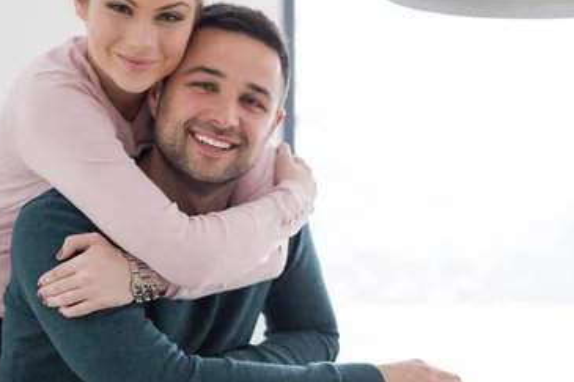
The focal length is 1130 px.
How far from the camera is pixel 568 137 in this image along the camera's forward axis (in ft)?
15.6

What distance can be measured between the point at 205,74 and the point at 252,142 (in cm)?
13

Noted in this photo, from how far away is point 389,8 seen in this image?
473 cm

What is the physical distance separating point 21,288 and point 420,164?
131 inches

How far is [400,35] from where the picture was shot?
472cm

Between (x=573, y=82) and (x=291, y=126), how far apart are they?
3.97ft

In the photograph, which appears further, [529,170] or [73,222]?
[529,170]

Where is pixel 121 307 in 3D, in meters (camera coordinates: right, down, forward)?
(-0.22, 0.15, 1.49)

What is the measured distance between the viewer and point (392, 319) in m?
2.81

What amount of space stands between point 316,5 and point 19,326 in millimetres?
3323

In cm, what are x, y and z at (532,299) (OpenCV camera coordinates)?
(107, 47, 489)

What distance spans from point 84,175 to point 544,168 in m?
3.51

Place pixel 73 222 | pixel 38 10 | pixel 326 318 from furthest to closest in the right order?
pixel 38 10, pixel 326 318, pixel 73 222

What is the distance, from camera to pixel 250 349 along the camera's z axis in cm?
176

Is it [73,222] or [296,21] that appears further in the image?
[296,21]

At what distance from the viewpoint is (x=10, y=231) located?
197 cm

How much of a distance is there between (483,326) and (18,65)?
2.41 metres

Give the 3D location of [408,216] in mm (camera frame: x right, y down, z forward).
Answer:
(518, 108, 4816)

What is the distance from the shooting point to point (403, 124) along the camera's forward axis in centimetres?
476

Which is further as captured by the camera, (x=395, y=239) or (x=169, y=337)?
(x=395, y=239)

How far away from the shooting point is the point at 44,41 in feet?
14.4

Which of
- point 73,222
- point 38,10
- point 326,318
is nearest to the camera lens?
point 73,222

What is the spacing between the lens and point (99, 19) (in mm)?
1790
